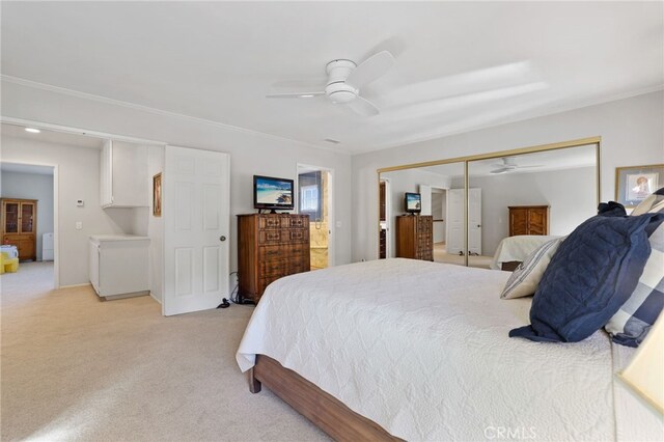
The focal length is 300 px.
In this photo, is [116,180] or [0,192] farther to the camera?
[0,192]

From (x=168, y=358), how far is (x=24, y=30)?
262 cm

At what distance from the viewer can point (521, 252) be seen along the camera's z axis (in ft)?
12.5

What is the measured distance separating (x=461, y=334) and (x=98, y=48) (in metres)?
3.09

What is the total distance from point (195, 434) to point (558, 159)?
4.38 metres

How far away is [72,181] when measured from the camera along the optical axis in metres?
5.26

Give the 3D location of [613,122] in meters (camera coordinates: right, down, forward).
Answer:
(2.95, -1.03, 3.12)

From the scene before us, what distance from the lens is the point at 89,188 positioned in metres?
5.43

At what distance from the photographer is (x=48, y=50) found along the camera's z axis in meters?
2.30

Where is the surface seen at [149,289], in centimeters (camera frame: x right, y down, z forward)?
(-287, 109, 470)

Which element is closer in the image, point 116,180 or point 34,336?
point 34,336

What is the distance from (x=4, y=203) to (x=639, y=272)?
11500 millimetres

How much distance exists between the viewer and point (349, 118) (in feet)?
12.5

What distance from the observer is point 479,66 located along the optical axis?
8.29 feet

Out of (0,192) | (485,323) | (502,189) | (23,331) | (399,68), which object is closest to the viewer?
(485,323)

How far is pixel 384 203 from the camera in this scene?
5.31 meters

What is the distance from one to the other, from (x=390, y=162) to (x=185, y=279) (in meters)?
3.67

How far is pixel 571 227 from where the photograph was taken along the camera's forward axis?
3.40 metres

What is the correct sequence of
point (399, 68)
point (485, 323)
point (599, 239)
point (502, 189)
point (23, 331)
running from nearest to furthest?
1. point (599, 239)
2. point (485, 323)
3. point (399, 68)
4. point (23, 331)
5. point (502, 189)

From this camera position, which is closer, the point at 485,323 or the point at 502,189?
the point at 485,323

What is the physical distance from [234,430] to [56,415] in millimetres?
1109

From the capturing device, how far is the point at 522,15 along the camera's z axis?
189cm

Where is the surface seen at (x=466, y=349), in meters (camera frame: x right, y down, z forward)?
(0.48, 0.46, 1.06)
